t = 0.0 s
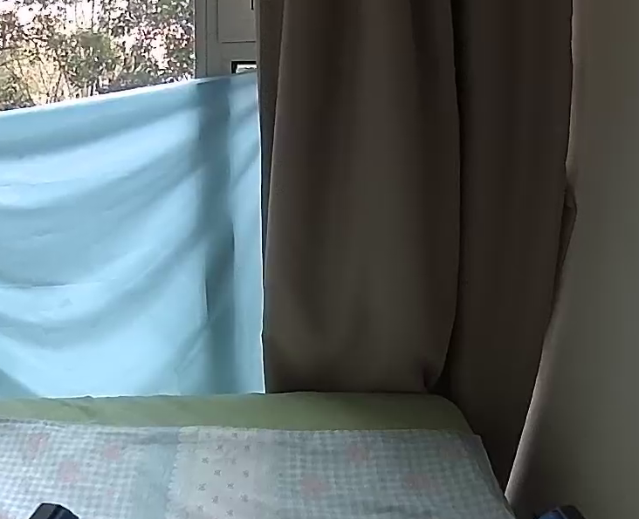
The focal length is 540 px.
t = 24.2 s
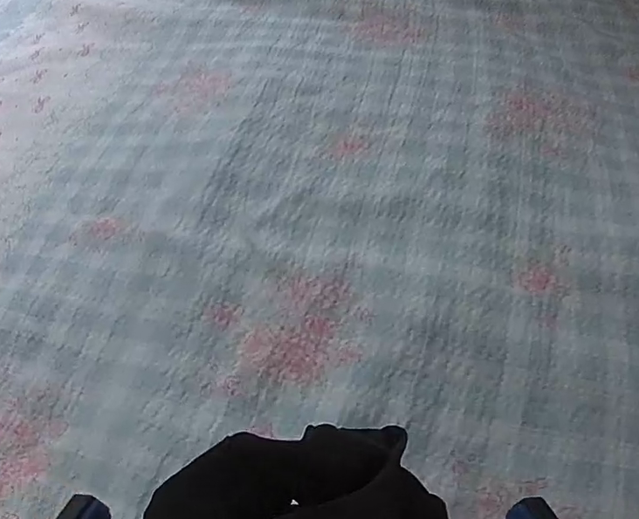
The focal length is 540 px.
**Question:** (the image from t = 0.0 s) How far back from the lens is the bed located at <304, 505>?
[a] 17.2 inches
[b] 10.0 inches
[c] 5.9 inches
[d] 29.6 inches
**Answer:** [d]

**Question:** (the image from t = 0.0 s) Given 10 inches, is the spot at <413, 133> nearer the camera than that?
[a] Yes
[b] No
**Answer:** [b]

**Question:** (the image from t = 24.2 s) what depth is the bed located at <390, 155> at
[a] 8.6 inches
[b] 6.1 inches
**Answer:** [a]

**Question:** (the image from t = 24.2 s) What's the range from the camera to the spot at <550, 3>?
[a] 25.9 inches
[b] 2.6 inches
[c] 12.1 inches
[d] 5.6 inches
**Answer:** [c]

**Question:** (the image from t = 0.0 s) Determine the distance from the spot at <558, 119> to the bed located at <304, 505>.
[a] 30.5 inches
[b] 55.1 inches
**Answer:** [a]

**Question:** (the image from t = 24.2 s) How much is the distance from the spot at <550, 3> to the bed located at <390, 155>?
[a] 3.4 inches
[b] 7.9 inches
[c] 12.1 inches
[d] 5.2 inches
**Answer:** [b]

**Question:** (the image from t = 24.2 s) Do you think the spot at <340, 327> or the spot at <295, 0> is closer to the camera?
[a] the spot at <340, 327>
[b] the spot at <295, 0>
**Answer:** [a]

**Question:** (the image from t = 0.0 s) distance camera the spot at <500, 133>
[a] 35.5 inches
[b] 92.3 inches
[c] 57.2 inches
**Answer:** [a]

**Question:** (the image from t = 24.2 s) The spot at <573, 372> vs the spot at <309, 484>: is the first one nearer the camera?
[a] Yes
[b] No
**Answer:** [b]

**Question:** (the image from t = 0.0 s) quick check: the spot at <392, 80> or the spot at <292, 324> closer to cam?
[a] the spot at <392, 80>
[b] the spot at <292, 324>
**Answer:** [a]

